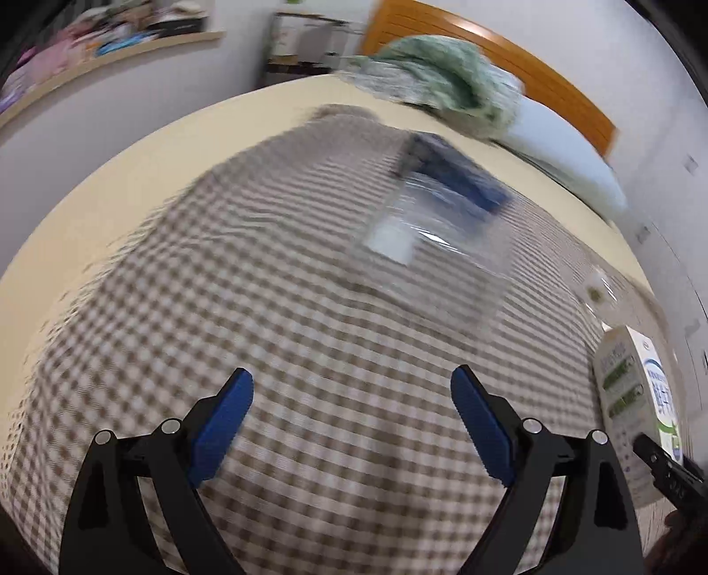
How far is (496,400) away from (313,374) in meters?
0.140

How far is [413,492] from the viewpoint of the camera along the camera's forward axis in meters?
0.158

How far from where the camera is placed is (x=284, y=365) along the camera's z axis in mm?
196

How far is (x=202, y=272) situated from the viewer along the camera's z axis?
0.721 ft

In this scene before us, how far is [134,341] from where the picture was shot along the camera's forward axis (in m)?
0.169

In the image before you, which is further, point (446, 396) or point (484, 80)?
point (484, 80)

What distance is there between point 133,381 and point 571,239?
83.8cm

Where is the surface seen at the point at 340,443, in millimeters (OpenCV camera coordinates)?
(-8, 99, 172)

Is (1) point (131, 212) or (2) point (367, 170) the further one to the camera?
(2) point (367, 170)

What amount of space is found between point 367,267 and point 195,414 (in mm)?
215

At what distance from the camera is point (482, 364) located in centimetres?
23.8

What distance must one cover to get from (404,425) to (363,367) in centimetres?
5.5

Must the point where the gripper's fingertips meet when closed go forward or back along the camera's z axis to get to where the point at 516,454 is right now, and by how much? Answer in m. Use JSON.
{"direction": "back", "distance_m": 0.069}

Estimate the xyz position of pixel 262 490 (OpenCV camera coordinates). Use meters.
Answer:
(-0.058, 0.122, 0.140)

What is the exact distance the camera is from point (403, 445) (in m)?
0.179

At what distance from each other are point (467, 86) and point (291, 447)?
94.6cm

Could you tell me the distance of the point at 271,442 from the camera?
0.162 meters

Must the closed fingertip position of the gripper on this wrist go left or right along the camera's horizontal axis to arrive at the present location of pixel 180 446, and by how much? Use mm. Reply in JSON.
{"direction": "left", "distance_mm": 51}

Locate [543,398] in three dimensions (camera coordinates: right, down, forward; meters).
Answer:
(0.204, 0.106, 0.229)

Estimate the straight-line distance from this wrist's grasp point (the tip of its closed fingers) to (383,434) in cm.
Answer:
8.4

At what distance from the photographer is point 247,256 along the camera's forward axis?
242 millimetres

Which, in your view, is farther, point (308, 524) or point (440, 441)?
point (440, 441)

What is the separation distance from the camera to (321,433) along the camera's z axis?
174 mm

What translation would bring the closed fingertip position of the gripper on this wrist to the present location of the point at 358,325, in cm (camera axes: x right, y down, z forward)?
(0.5, -1.3, 10.1)

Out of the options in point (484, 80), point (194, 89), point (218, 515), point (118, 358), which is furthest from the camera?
point (194, 89)

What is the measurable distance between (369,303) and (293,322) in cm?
7.0

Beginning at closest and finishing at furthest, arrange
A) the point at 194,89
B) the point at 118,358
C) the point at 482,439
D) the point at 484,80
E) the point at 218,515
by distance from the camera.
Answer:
the point at 482,439
the point at 218,515
the point at 118,358
the point at 484,80
the point at 194,89
